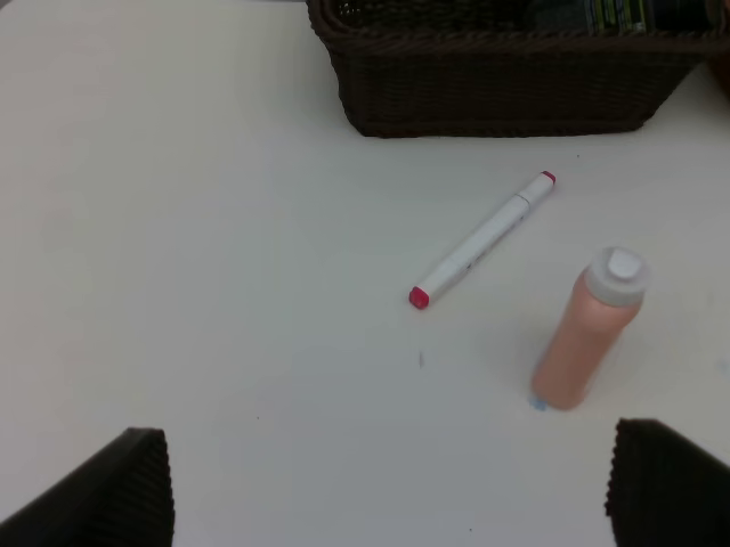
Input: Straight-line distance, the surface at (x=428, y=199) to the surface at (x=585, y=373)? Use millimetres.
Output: Approximately 188 mm.
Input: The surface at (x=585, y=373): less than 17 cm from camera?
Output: No.
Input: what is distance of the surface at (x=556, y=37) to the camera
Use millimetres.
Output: Approximately 460 mm.
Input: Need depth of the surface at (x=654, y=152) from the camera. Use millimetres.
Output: Approximately 563 mm.
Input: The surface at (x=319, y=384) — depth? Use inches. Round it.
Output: Approximately 17 in.
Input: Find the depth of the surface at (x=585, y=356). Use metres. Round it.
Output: Approximately 0.38 m.
